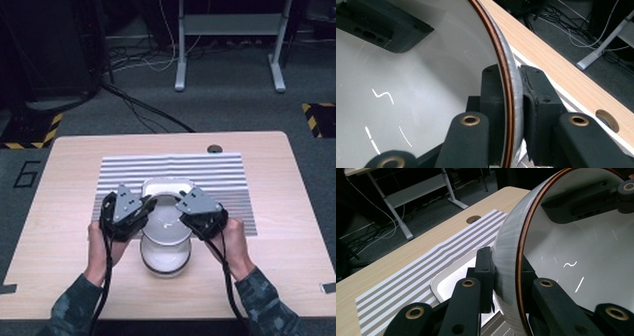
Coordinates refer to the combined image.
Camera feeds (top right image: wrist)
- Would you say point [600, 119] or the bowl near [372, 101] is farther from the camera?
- Point [600, 119]
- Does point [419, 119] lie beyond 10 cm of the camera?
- Yes
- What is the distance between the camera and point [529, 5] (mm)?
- 1823 mm
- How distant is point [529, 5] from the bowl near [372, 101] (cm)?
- 185.0 cm
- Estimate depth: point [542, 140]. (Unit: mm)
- 72 mm
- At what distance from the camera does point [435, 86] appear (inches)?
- 5.3 in
